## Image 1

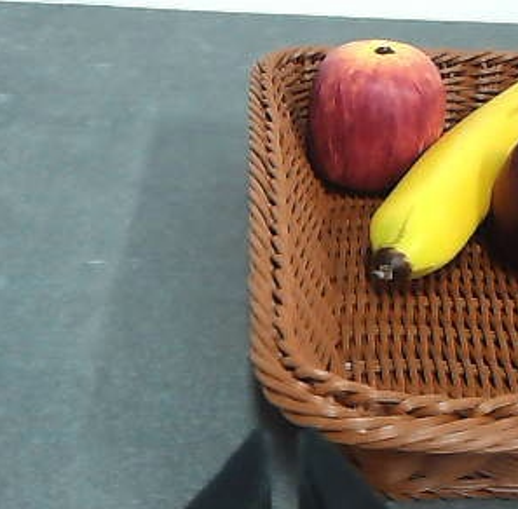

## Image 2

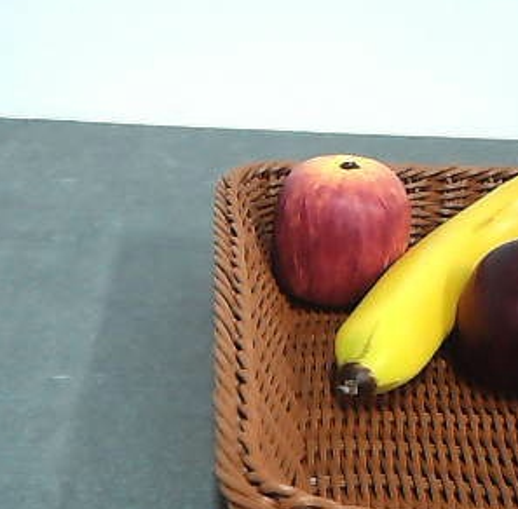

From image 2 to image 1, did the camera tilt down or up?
down
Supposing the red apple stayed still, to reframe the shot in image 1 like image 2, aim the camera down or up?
up
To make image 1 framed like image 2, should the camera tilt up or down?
up
